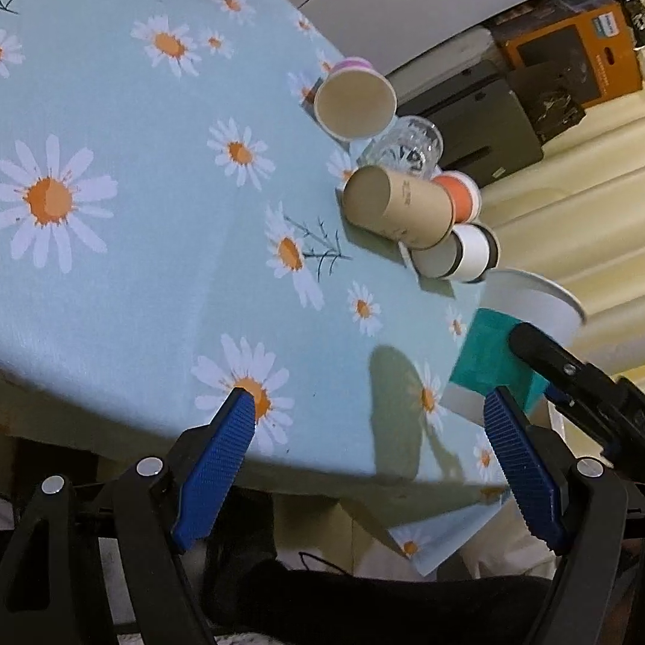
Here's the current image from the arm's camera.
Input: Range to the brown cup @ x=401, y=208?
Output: I'd estimate 29 centimetres.
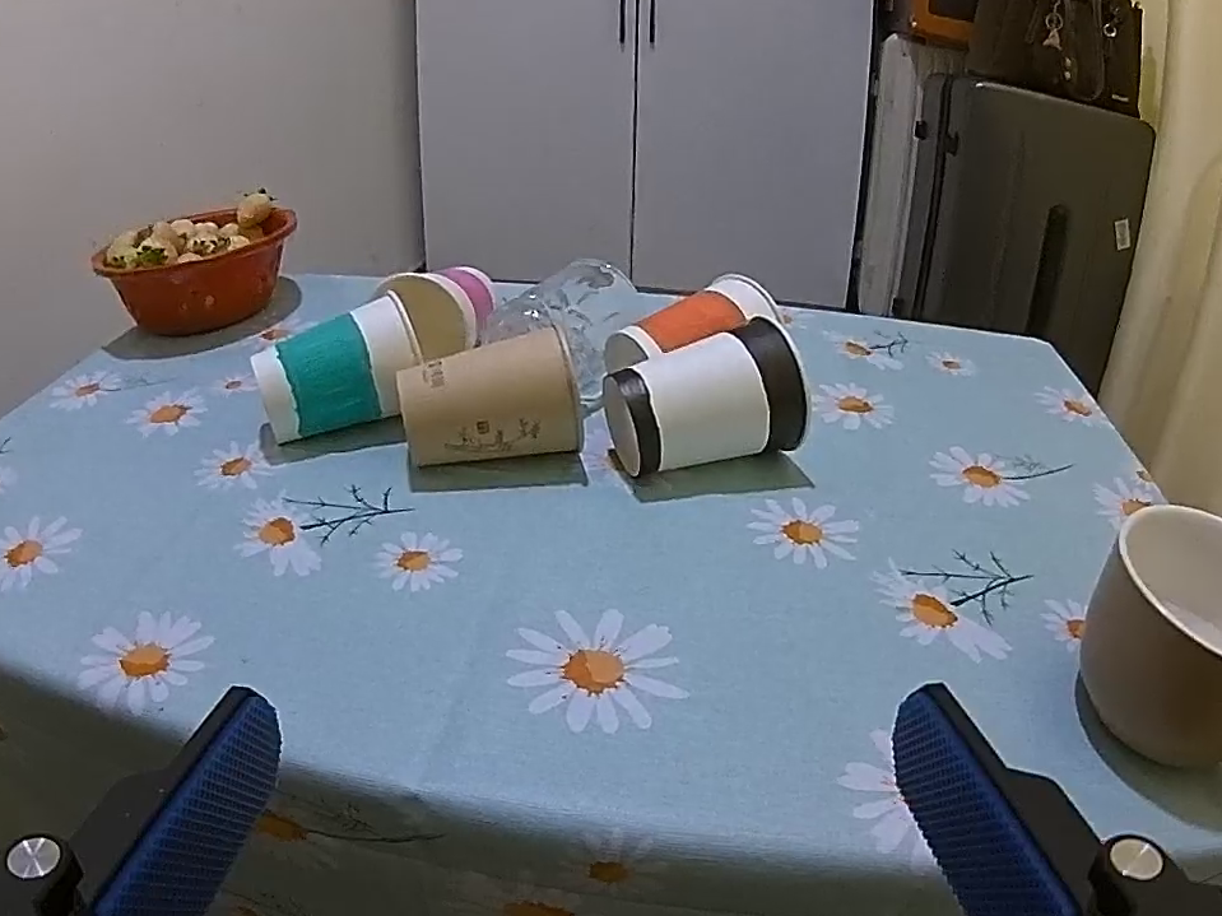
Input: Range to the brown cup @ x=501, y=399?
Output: I'd estimate 38 centimetres.
